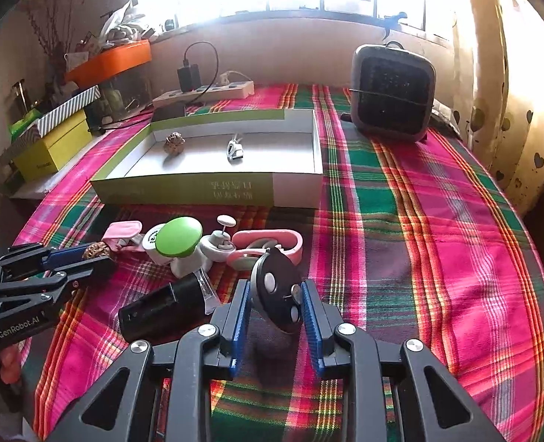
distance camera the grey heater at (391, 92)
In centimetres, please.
23.1
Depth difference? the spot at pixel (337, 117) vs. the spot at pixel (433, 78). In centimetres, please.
14.5
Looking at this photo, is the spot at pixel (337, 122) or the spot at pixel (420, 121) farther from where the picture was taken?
spot at pixel (337, 122)
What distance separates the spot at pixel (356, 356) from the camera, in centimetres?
6.1
